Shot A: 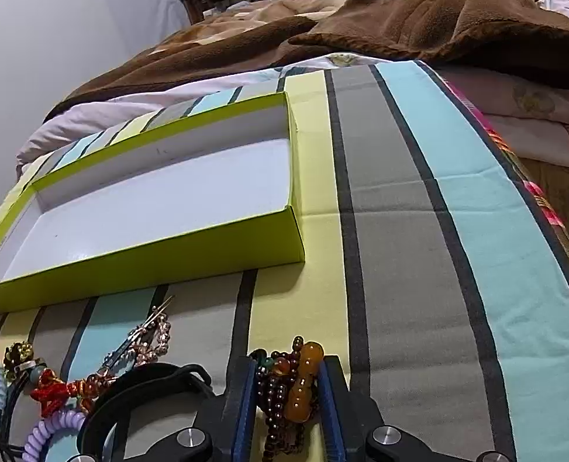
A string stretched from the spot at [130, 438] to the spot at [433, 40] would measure 23.8in.
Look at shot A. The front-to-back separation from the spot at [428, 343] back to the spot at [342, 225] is 2.4in.
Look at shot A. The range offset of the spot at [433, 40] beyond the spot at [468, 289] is 13.2in.
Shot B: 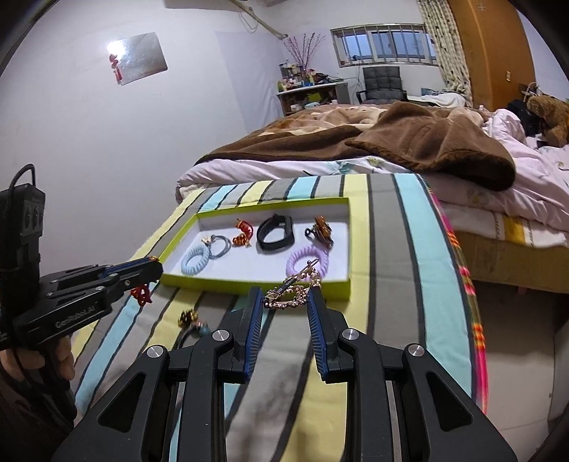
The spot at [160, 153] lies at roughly 48.7in from the camera.
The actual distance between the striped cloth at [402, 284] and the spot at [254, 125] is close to 84.6in.
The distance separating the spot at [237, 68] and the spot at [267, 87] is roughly 18.8in.
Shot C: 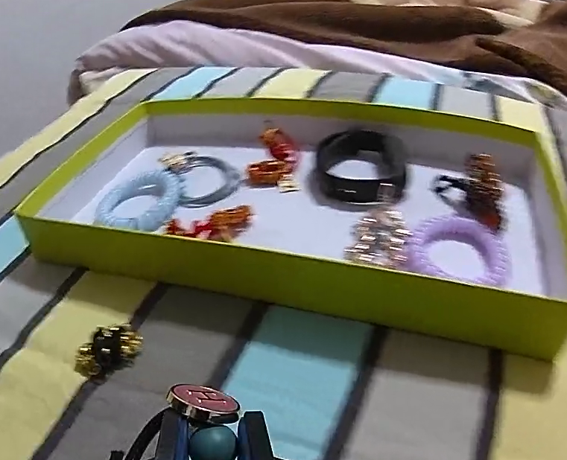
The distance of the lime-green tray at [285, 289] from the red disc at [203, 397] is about 3.0in.
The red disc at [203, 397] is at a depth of 4.6in.
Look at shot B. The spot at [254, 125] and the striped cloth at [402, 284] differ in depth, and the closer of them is the striped cloth at [402, 284].
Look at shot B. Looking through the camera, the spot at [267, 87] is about 78.4in away.
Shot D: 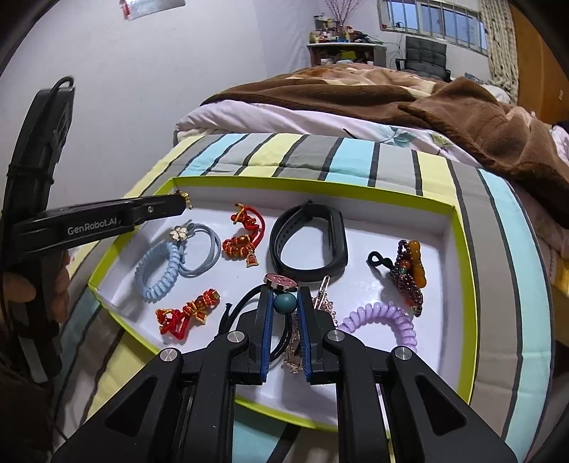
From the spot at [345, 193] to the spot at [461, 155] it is 13.3in.
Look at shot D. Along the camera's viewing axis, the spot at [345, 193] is 6.4in out.
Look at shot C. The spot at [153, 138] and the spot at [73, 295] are 6.5in apart.
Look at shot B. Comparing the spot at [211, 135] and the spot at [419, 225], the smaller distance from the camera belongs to the spot at [419, 225].
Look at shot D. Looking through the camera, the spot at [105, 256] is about 6.1in away.
